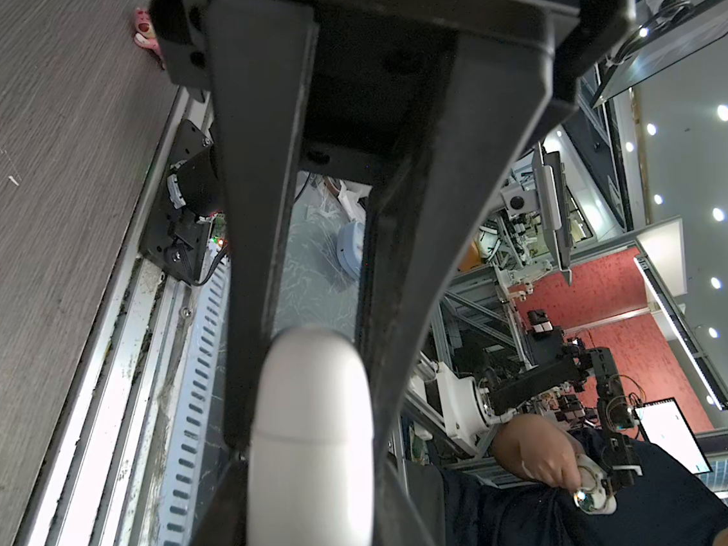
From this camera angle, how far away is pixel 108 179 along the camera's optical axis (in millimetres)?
369

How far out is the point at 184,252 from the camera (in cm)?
41.9

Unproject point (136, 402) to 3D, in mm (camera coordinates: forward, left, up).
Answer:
(332, 185, -97)

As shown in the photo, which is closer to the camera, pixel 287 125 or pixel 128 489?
pixel 287 125

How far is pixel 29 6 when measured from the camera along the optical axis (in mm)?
341

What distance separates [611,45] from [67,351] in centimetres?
34.8

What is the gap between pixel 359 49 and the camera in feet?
0.28

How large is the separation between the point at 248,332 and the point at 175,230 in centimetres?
38.1

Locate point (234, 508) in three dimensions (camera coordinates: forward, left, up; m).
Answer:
(0.079, 0.024, -0.040)

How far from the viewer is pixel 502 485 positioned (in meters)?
1.01

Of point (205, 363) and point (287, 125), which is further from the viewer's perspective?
point (205, 363)

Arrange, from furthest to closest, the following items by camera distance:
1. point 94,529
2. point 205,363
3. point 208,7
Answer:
point 205,363
point 94,529
point 208,7

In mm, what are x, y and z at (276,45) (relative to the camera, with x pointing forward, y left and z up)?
(72, 15, 37)

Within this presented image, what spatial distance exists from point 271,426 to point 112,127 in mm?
431

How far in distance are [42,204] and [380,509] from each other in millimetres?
351

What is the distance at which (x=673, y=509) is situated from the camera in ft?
2.76

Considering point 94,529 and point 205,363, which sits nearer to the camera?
point 94,529

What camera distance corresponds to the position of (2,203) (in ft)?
0.91

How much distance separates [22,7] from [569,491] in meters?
1.03

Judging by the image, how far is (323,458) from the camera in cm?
6.6

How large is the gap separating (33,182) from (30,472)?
0.646ft

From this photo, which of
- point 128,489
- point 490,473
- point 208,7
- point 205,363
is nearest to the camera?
point 208,7

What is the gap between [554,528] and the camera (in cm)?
85.0
